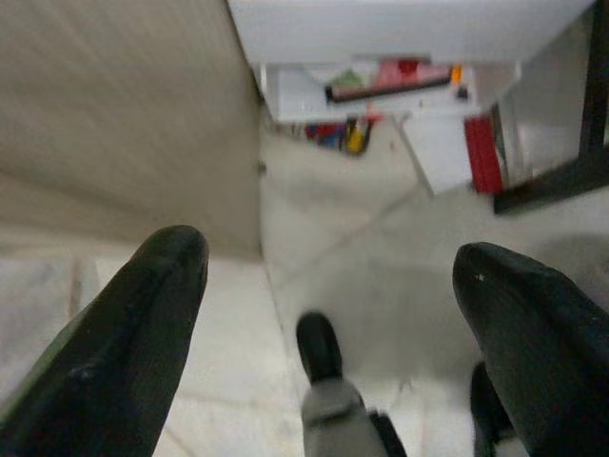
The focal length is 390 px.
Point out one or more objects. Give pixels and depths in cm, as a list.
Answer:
- pale tiled floor (381, 287): 68.6 cm

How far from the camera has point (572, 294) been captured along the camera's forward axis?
0.228 ft

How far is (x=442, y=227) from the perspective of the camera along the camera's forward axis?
0.693 meters

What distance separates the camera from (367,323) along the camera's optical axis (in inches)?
26.75

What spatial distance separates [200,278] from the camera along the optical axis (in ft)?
0.315

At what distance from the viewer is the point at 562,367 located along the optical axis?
2.49 inches

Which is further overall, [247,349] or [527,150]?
[247,349]

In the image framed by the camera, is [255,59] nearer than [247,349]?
Yes

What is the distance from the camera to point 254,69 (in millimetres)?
542

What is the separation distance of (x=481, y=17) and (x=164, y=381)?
47.9 centimetres

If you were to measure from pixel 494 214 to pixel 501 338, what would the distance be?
0.676 m

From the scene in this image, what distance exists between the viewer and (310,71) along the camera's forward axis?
0.640 m

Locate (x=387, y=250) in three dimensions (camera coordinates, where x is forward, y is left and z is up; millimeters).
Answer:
(691, -136, -39)

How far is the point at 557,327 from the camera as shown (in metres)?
0.064

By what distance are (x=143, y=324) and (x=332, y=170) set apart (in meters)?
0.656

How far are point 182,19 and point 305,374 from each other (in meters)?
0.559

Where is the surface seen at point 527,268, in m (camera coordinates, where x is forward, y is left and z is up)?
(0.077, -0.043, -0.008)

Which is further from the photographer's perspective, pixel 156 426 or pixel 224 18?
pixel 224 18
